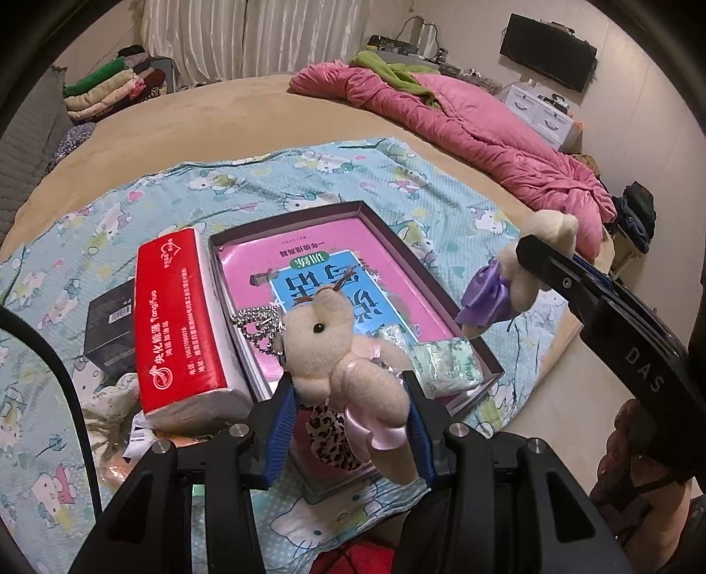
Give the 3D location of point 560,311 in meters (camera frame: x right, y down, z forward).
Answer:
(0.343, 0.004, 0.345)

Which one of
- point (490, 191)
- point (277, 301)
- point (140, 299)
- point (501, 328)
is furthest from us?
point (490, 191)

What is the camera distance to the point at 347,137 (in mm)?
595

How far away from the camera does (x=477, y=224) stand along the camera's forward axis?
0.438 meters

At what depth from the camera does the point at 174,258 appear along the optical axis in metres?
0.204

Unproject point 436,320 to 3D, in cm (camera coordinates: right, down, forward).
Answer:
(10.1, 1.4, 31.0)

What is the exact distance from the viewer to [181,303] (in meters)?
0.181

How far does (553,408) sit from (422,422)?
3.361 ft

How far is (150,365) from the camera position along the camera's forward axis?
15.0cm

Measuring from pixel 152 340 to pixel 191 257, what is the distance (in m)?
0.085

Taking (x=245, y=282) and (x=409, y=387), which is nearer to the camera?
(x=409, y=387)

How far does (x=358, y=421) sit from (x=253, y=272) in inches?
9.89

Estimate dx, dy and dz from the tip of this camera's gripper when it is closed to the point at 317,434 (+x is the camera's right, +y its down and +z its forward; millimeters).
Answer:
(-21, 47, 31)

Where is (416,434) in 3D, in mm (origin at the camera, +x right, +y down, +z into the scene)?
(22, 42, 83)

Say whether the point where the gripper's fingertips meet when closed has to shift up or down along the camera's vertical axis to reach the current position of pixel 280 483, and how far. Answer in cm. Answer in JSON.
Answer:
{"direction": "down", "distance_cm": 11.5}

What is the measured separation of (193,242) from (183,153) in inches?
18.03

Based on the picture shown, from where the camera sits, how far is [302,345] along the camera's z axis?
0.343 ft

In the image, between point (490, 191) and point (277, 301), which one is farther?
point (490, 191)

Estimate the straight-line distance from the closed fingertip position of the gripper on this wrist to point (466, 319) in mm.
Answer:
79

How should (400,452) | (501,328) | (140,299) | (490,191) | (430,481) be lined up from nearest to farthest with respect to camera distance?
(430,481) → (400,452) → (140,299) → (501,328) → (490,191)

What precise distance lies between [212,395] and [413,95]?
1.070 meters

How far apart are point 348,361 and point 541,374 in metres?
0.342

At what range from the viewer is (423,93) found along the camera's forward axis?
736mm

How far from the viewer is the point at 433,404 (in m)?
0.091

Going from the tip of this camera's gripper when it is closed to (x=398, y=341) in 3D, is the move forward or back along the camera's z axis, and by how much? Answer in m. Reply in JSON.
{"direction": "forward", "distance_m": 0.093}

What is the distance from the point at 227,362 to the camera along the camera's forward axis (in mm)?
175

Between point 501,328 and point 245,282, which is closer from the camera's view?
point 245,282
